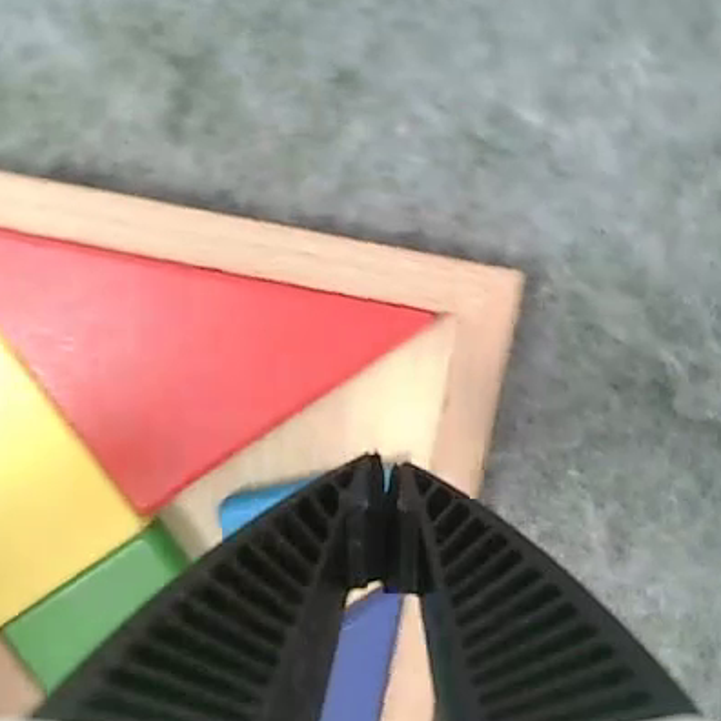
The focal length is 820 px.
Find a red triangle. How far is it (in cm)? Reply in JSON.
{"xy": [168, 361], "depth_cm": 15.2}
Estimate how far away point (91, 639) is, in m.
0.16
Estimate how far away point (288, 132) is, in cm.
15.8
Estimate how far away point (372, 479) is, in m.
0.12
